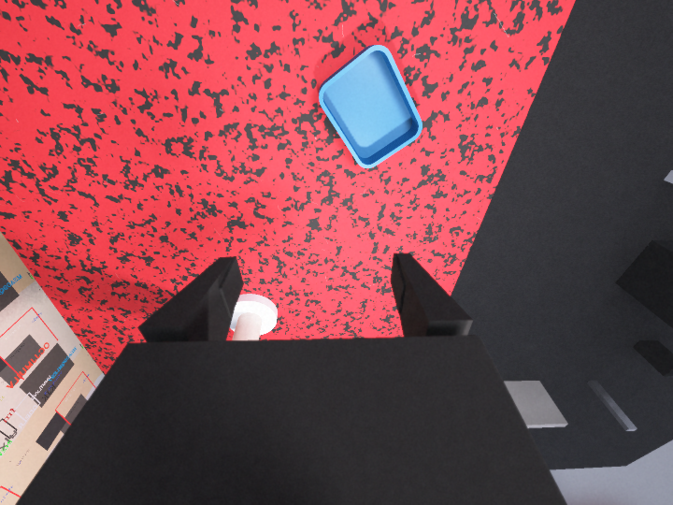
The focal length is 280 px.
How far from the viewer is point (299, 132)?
0.338 m

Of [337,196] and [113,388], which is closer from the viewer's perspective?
[113,388]

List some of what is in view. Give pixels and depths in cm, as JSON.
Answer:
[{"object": "tray", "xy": [370, 107], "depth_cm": 32.4}]

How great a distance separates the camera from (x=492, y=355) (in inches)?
87.25

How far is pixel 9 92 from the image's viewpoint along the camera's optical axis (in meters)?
0.298

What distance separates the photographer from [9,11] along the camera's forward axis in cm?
26.2

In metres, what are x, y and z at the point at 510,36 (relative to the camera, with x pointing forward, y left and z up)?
(0.296, -0.181, 0.224)

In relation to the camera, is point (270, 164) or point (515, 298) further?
point (515, 298)

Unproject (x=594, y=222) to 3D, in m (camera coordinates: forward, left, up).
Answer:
(1.525, -1.379, 0.163)

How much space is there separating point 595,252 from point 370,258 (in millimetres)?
1878

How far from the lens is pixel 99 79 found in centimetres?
29.6

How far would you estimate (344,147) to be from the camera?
35.1 centimetres

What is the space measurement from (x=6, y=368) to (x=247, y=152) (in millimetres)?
489

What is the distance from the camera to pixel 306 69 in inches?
11.88

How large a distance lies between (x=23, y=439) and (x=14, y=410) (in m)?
0.057

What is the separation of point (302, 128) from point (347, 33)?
0.337 feet

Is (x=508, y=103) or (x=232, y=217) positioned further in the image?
(x=232, y=217)

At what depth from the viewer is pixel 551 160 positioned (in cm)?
130.7
